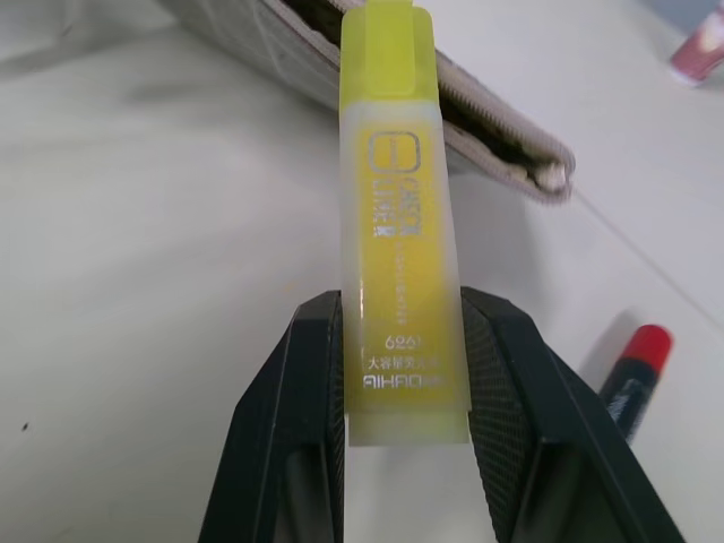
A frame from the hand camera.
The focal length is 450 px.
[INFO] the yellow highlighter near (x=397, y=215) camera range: 0.094 meters
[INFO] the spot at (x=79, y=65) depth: 0.209 meters
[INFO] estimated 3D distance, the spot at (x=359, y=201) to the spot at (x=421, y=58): 0.044 meters
